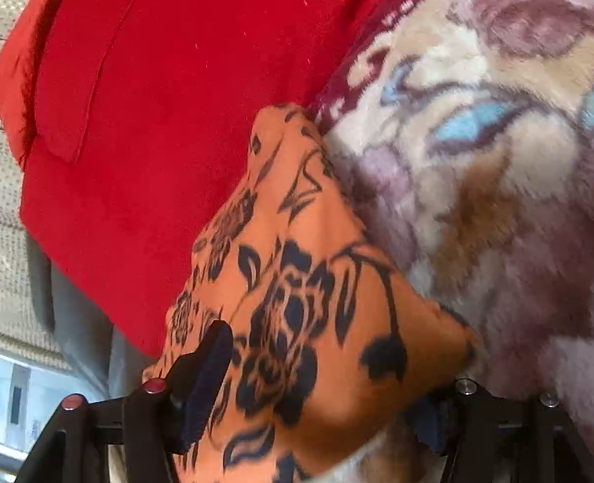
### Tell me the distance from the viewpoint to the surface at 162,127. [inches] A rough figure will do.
14

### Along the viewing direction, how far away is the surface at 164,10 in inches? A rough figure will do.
11

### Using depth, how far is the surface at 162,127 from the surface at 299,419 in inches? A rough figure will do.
15

